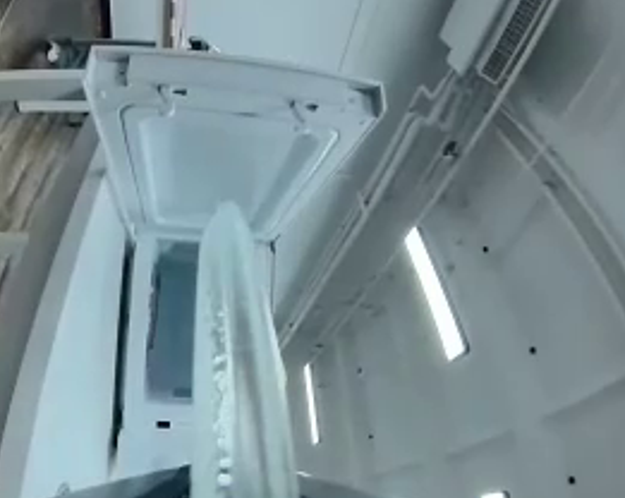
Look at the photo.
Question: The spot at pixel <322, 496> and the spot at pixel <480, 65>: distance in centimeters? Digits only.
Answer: 354

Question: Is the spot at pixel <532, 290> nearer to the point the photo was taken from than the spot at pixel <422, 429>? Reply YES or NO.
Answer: YES

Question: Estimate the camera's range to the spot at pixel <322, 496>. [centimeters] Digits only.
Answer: 8

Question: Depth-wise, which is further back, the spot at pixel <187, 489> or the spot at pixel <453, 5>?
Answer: spot at pixel <453, 5>

